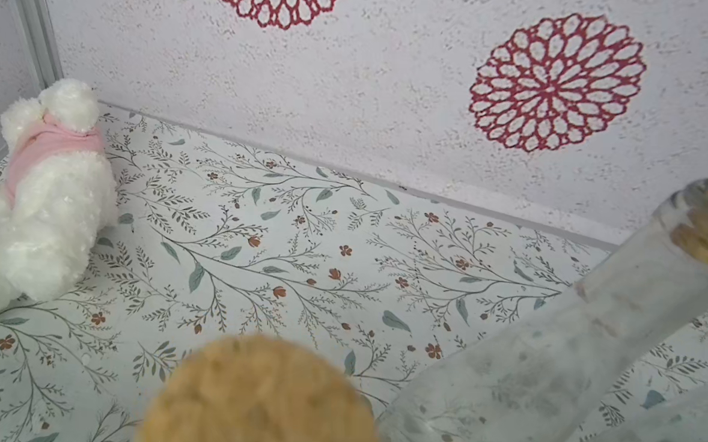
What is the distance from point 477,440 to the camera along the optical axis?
24.4 cm

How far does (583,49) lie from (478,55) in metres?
0.107

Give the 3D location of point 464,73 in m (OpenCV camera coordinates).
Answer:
(0.134, -0.180, 0.565)

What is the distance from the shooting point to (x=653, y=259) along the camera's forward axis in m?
0.166

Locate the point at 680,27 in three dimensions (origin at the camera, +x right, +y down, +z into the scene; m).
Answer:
(0.330, -0.194, 0.521)

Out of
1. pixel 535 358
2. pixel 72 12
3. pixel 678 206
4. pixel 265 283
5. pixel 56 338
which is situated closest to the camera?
pixel 678 206

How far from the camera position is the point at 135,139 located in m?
0.550

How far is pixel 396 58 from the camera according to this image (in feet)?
1.824

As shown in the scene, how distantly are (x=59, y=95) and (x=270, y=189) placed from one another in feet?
0.942

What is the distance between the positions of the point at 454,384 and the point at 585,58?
449mm

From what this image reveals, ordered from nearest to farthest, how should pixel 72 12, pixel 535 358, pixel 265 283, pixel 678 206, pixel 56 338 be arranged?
pixel 678 206 → pixel 535 358 → pixel 56 338 → pixel 265 283 → pixel 72 12

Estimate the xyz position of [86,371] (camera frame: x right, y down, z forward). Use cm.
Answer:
(-25.4, 13.7, 34.3)

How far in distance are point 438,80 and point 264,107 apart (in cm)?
25.1

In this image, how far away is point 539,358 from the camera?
211 millimetres

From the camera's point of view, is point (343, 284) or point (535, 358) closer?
point (535, 358)

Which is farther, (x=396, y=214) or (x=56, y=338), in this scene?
(x=396, y=214)

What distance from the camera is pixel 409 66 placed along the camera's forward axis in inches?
22.20

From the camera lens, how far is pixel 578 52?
1.782ft

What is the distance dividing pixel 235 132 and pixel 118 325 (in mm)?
369

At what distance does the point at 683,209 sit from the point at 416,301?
1.181ft

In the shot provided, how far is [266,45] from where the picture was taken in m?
0.551

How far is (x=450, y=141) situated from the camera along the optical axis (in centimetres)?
63.4
